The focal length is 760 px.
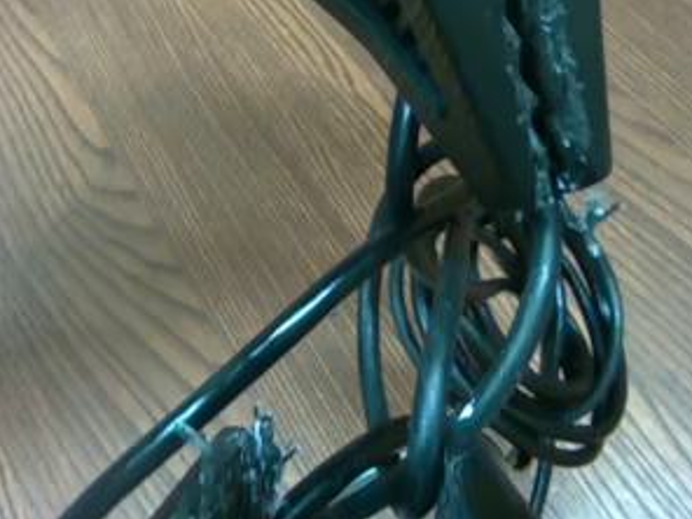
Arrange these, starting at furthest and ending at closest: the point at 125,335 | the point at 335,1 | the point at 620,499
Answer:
the point at 125,335 > the point at 620,499 > the point at 335,1

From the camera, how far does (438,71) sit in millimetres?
90

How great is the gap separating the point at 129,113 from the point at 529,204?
1.427 feet

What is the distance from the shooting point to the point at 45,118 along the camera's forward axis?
0.492 meters

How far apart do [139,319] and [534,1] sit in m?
0.365

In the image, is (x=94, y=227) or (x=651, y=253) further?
(x=94, y=227)

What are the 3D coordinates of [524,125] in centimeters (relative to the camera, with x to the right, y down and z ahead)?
(2.1, -1.6, 8.9)

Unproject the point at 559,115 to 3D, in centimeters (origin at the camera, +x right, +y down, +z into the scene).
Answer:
(2.6, -1.7, 9.0)

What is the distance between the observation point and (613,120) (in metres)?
0.452

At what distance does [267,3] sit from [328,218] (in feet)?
0.609

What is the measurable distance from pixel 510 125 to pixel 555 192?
1.3 cm

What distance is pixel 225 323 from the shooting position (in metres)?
0.411

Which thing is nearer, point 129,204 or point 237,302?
point 237,302

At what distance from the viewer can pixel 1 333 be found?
42.2 cm

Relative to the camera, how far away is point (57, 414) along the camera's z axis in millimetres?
397

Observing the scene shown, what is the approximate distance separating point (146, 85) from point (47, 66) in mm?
76

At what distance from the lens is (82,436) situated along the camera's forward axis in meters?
0.391

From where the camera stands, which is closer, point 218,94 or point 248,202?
point 248,202

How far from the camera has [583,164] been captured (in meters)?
0.093

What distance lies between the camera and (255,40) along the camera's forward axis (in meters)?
0.509

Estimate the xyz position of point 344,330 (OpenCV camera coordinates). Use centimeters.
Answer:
(0.0, 3.7, 40.5)

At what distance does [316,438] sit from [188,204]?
0.524 feet

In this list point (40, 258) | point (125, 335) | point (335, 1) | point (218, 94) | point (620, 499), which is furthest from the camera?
point (218, 94)
